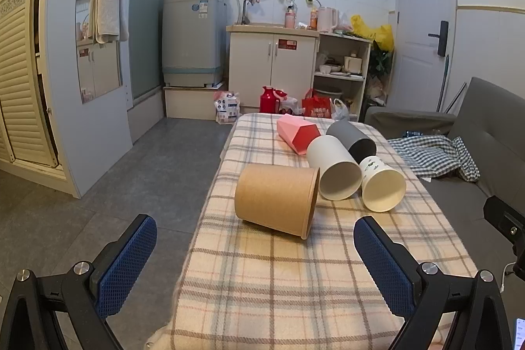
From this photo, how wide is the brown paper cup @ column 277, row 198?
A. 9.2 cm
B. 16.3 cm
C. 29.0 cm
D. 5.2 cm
A
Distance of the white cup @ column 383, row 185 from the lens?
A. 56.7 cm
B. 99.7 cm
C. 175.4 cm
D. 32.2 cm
D
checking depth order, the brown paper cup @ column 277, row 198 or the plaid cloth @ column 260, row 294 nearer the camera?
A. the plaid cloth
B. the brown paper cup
A
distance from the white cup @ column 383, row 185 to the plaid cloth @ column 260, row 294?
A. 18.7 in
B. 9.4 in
B
